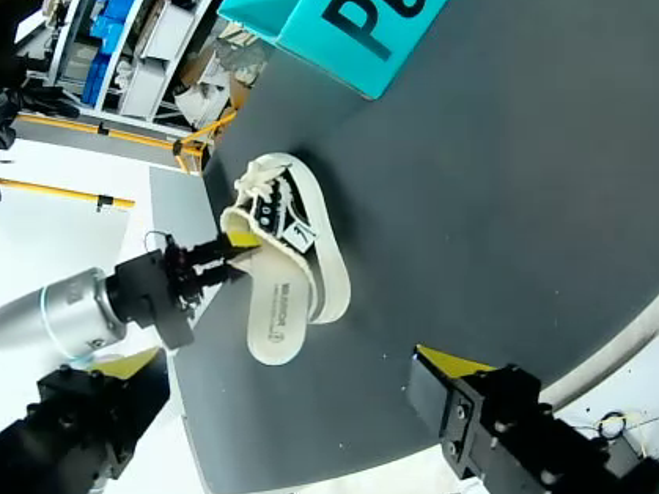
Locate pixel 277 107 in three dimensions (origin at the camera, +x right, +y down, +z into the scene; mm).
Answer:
(-87, -245, 541)

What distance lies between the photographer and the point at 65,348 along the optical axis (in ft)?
0.918

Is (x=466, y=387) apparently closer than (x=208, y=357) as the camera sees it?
Yes

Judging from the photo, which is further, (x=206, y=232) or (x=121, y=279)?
(x=206, y=232)

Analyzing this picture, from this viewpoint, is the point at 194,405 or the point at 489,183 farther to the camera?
the point at 194,405

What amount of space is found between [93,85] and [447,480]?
2.986 m

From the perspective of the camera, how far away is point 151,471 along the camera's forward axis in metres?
1.114

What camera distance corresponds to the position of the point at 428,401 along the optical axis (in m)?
0.092

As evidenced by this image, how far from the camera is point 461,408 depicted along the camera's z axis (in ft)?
0.237

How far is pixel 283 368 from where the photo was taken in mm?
447

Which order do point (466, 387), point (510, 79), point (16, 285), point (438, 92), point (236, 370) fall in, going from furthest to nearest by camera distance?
point (16, 285) > point (236, 370) > point (438, 92) > point (510, 79) > point (466, 387)

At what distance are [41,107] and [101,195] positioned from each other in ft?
2.896

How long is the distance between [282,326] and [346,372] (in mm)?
96

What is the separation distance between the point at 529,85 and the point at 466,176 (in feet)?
0.374

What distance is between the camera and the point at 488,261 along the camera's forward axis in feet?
0.886

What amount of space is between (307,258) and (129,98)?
7.720ft

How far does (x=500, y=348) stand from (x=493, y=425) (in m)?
0.227

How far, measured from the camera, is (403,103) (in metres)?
0.351

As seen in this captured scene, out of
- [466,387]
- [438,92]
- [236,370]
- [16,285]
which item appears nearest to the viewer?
[466,387]

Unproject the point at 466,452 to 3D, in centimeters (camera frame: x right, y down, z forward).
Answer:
(3.6, 5.1, 6.6)

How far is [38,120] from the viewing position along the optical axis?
1.401m

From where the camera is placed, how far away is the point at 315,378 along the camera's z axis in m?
0.403

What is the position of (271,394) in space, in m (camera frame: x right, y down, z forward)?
(-0.083, 0.224, 0.462)
